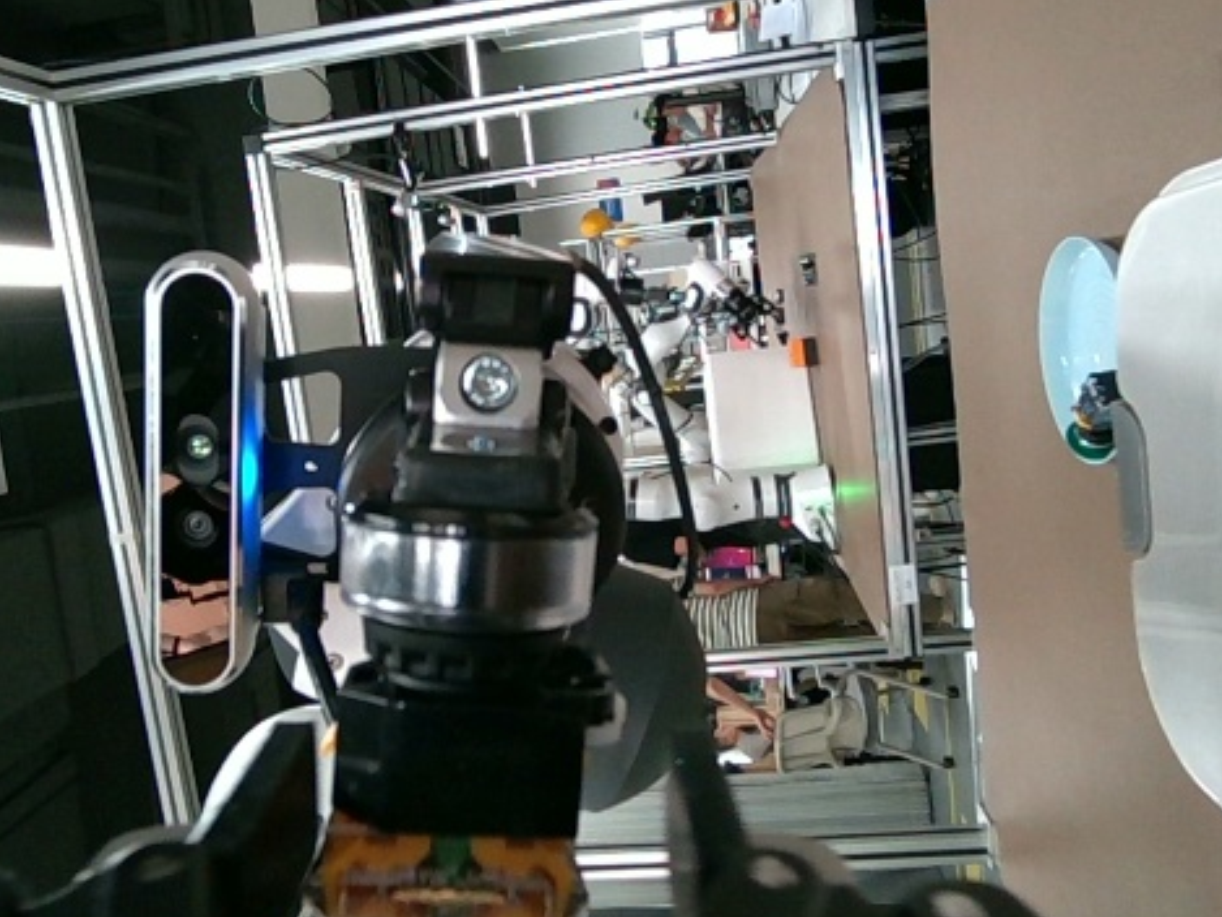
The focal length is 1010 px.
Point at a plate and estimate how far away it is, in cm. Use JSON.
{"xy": [1079, 282], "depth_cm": 81.2}
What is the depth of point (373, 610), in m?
0.171
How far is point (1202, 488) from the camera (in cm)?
35.9
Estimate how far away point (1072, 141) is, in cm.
83.8
